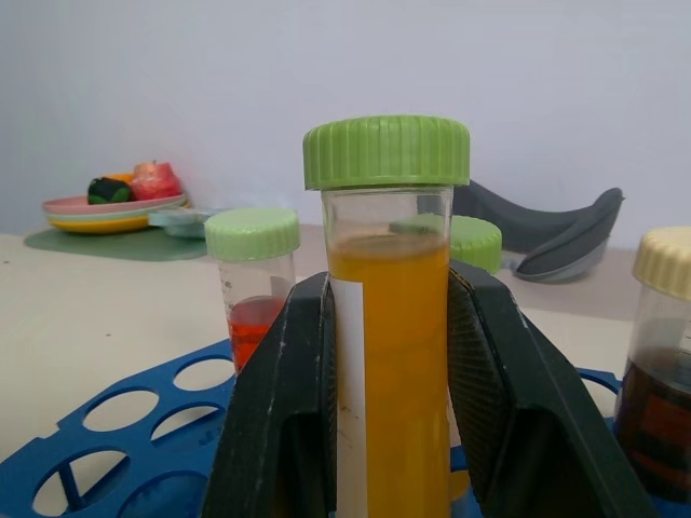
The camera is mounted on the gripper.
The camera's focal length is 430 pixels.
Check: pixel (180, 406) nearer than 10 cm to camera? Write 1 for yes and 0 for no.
0
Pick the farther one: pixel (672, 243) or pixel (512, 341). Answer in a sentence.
Pixel (672, 243) sits farther back.
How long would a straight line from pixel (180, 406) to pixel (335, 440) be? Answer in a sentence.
My estimate is 11.9 cm.
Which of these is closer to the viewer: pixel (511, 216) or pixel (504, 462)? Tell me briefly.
Pixel (504, 462), it seems.
